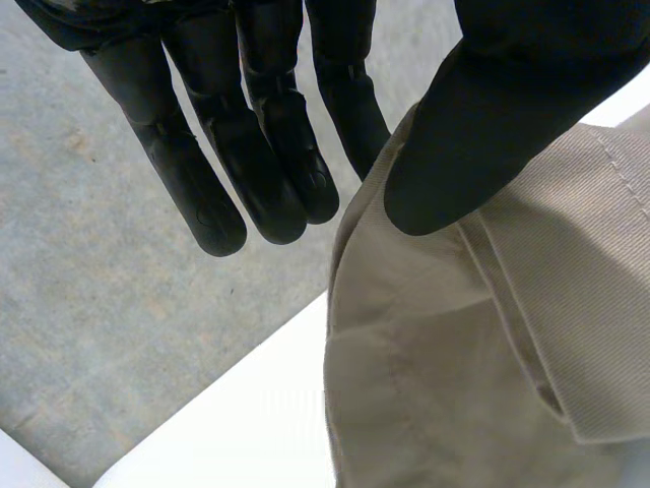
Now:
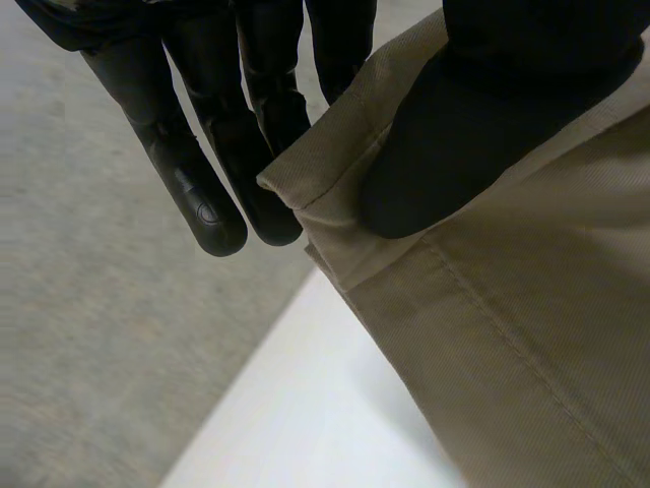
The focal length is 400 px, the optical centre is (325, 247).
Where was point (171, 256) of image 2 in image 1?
[200, 250]
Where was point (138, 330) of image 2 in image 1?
[152, 307]
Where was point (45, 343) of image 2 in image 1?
[70, 295]
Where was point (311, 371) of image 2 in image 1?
[301, 384]
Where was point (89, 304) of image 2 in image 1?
[118, 272]
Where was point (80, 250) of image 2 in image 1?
[125, 224]
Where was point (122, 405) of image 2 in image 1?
[118, 368]
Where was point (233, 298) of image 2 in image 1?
[241, 300]
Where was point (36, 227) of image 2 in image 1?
[94, 194]
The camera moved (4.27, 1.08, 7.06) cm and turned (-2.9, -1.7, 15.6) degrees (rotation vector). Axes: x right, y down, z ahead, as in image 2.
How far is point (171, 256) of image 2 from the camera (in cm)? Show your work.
Match in image 1: (200, 250)
Lens distortion: small
Without the rotation = (200, 250) rotated by (2.9, 1.7, -15.6) degrees = (216, 262)
Shift in x = 216 - 171 = 45 px
Pixels from centre = 216 - 325 = -109 px
Depth = (focal length * move right - pixels from centre * move ahead) / shift = (400 * 4.27 - (-109) * 7.06) / 45 = (1708 - (-769.54)) / 45 = 2477.54 / 45 = 55.1 cm
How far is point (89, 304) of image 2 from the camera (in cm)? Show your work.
Match in image 1: (118, 272)
Lens distortion: small
Without the rotation = (118, 272) rotated by (2.9, 1.7, -15.6) degrees = (145, 304)
Shift in x = 145 - 89 = 56 px
Pixels from centre = 145 - 325 = -180 px
Depth = (focal length * move right - pixels from centre * move ahead) / shift = (400 * 4.27 - (-180) * 7.06) / 56 = (1708 - (-1270.8)) / 56 = 2978.8 / 56 = 53.2 cm
